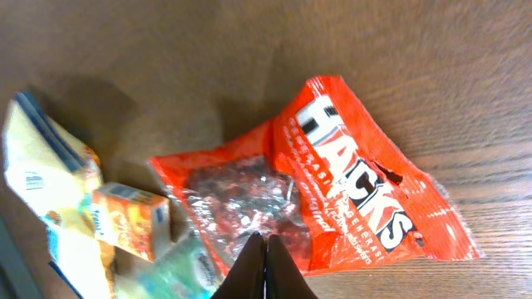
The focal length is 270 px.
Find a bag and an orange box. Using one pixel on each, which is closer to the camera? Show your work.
Bag: pixel (312, 181), depth ≈ 13.3 cm
Orange box: pixel (130, 210), depth ≈ 22.7 cm
Comparison: 13.3 < 22.7
Closer to the camera: bag
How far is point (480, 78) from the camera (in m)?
0.125
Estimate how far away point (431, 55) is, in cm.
13.1
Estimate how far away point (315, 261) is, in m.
0.142
